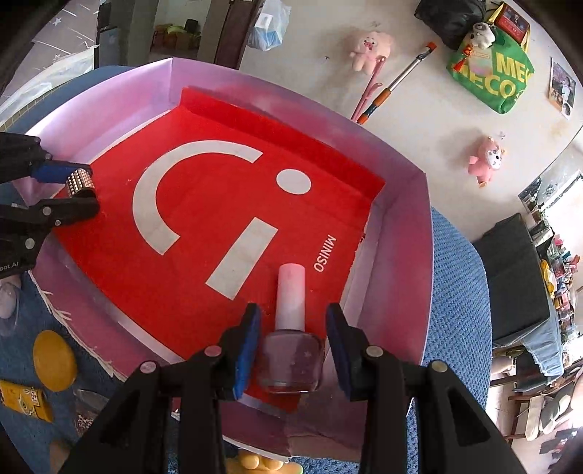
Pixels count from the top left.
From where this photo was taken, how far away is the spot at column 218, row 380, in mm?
63 mm.
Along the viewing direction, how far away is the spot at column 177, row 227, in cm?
14.3 cm.
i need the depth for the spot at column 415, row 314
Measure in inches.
4.0 in.
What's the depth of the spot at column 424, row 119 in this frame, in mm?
758 mm.
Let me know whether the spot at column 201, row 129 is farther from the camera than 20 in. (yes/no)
No.
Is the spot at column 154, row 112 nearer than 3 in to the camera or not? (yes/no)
No.
